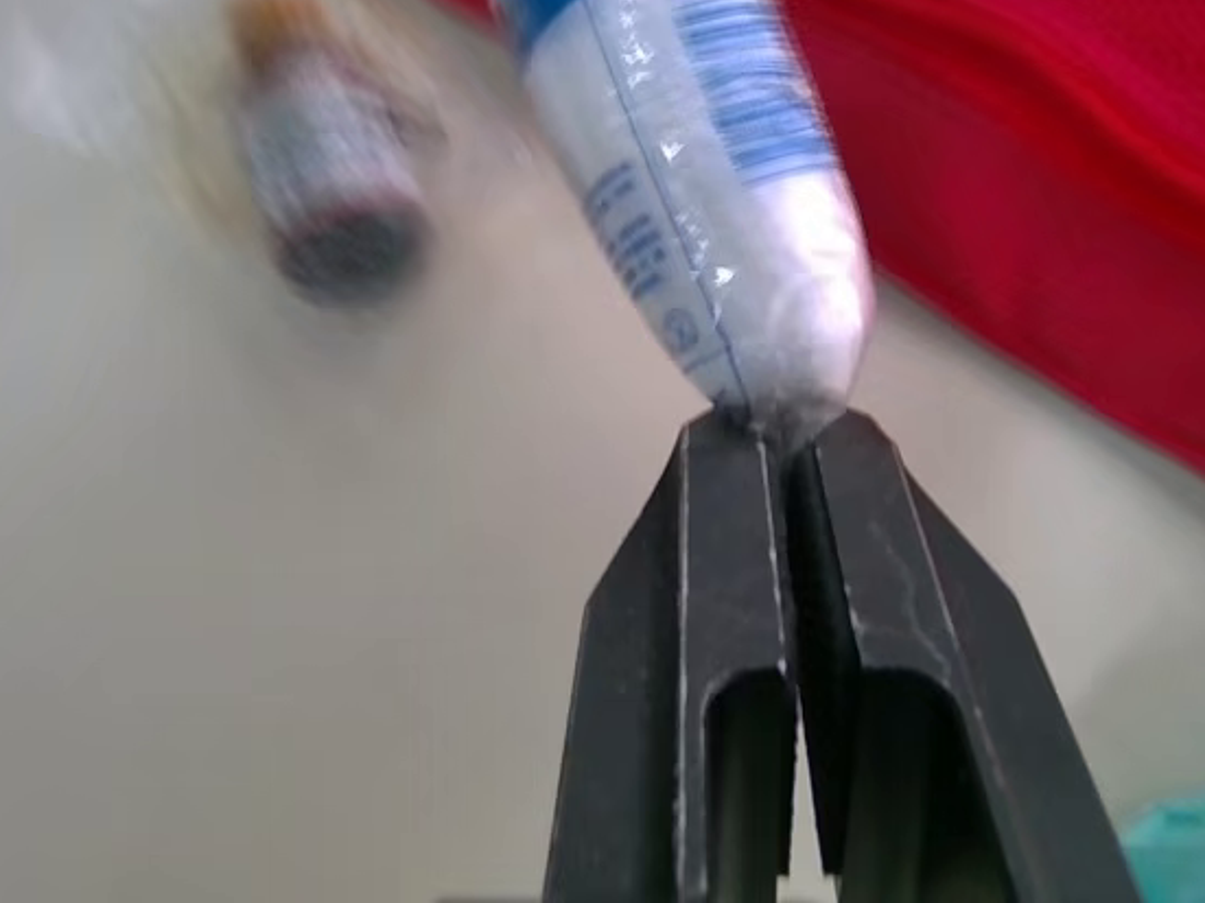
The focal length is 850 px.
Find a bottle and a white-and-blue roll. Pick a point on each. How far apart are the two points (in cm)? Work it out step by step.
Bottle: at (333, 180), depth ≈ 16.0 cm
White-and-blue roll: at (674, 95), depth ≈ 8.7 cm
Gap in the image plane ≈ 6.5 cm
Depth gap = 16.0 − 8.7 = 7.3 cm
Straight-line distance = √(gap in the image plane² + depth gap²) = √(6.5² + 7.3²) = 9.8 cm
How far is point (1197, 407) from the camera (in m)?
0.149
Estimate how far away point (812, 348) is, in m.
0.082
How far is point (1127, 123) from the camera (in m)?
0.162
